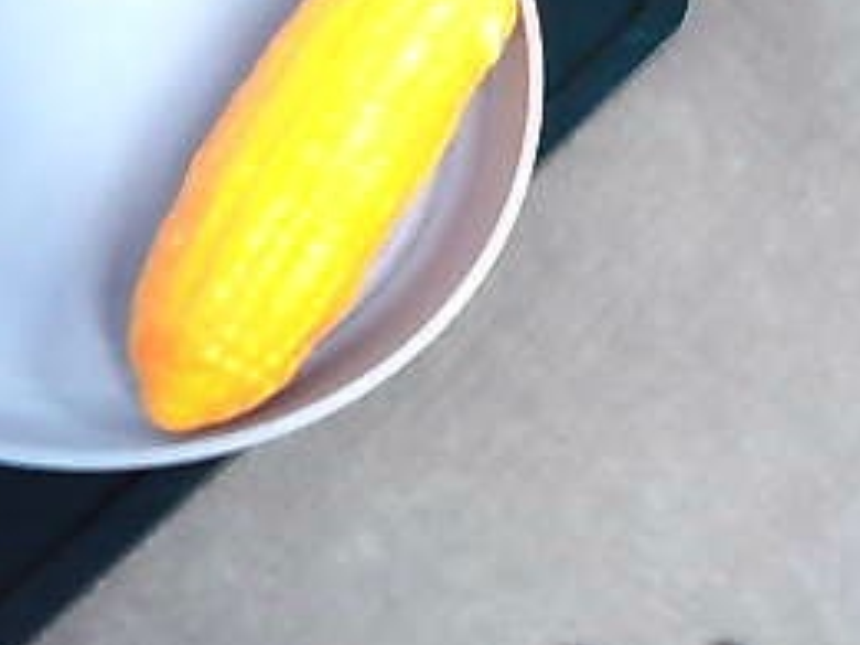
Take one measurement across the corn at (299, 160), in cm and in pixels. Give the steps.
Real size ≈ 4.4 cm
Edges: (223, 114), (396, 219)
Size in pixels = √((396 - 223)² + (219 - 114)²) = 202 px
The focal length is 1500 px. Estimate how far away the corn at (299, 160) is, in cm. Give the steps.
Distance from the camera = focal length · real size / size in pixels = 1500 · 4.4 / 202 = 32.7 cm
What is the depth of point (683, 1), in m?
0.417
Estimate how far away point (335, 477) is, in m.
0.358
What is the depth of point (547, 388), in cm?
38.1
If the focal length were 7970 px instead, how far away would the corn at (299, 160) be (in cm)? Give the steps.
Distance from the camera = focal length · real size / size in pixels = 7970 · 4.4 / 202 = 173.6 cm
